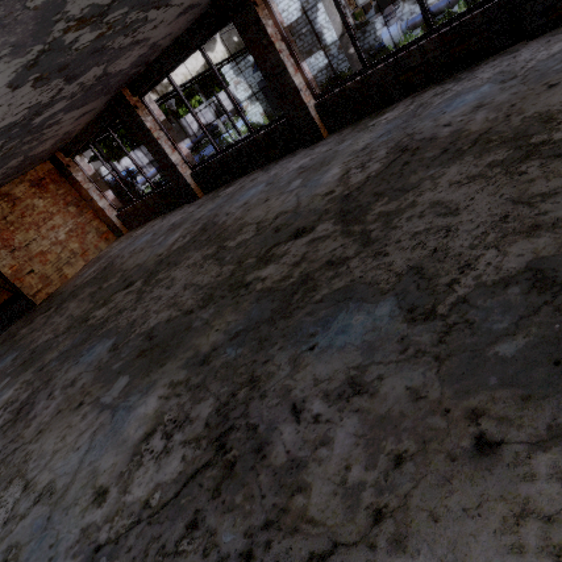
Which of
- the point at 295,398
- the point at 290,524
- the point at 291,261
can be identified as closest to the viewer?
the point at 290,524

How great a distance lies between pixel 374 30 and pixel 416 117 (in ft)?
74.8

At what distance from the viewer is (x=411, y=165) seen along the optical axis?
16.6 ft

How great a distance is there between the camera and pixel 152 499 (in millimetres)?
2803

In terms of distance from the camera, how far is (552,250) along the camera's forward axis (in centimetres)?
255

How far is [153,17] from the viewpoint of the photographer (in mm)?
6879

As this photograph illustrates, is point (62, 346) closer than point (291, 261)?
No

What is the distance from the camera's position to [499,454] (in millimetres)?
1732

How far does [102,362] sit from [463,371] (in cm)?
483

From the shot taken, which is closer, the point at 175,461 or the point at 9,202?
the point at 175,461

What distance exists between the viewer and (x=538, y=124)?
4.04 metres

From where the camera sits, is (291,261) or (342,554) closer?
(342,554)

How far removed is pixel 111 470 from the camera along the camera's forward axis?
3381 millimetres

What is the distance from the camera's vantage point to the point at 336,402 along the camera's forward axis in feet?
8.38

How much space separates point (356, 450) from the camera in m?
2.18

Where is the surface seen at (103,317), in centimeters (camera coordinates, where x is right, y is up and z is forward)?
(-309, -67, 750)

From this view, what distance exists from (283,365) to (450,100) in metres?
5.14

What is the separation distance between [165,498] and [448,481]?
1.87 m

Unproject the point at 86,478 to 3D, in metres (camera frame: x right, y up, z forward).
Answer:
(-1.62, -1.66, 3.50)

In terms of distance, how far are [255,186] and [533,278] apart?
7.34 meters

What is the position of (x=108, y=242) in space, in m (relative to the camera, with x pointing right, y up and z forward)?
(-6.10, 1.30, 15.42)

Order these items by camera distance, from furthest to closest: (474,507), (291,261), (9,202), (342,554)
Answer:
(9,202)
(291,261)
(342,554)
(474,507)

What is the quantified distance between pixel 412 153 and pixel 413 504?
4.57 metres
